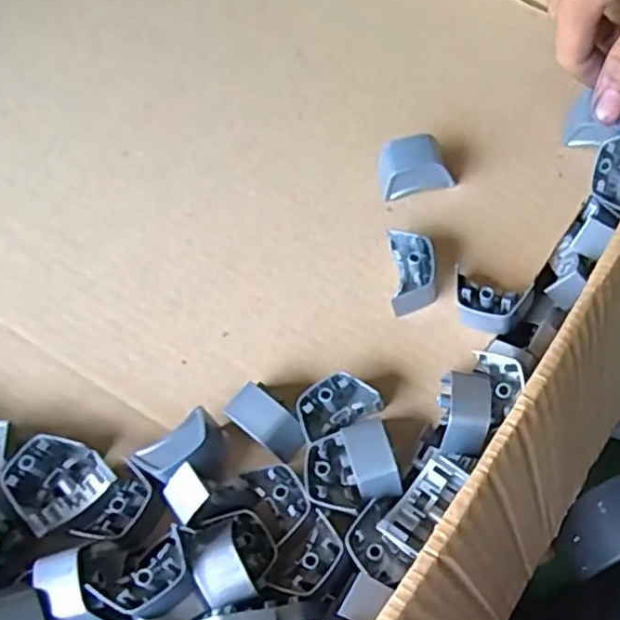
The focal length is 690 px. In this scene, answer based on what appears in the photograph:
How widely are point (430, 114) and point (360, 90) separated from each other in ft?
0.140

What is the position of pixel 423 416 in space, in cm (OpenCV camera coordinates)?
(5.4, 5.1, 32.2)

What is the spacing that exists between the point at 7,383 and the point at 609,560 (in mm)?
347

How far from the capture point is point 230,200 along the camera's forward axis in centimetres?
40.6

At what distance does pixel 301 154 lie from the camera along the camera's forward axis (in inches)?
16.11

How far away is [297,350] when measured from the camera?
0.357 m

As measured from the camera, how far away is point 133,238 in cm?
40.9

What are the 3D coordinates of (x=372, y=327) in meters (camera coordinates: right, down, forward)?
(0.033, 0.010, 0.352)

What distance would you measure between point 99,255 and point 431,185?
0.580ft

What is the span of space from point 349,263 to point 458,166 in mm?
79

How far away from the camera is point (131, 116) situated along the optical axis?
1.458ft

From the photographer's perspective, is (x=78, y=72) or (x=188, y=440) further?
(x=78, y=72)

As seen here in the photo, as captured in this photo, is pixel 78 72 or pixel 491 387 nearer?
pixel 491 387

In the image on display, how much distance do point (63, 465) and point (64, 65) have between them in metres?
0.240

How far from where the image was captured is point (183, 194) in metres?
0.415

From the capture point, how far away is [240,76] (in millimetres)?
440

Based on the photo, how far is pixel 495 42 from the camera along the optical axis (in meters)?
0.422

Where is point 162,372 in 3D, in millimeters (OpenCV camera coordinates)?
(-68, 34, 367)

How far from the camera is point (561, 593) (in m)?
0.411
